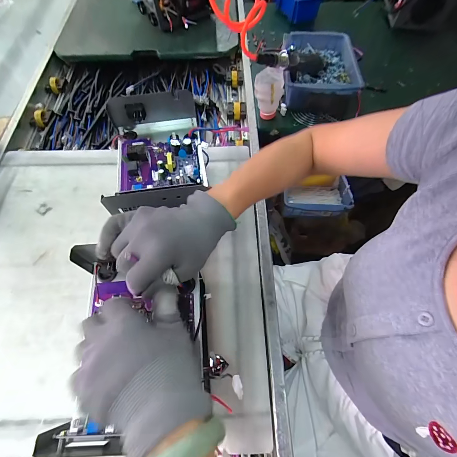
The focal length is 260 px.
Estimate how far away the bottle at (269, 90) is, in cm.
64.9
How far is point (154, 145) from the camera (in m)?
0.40
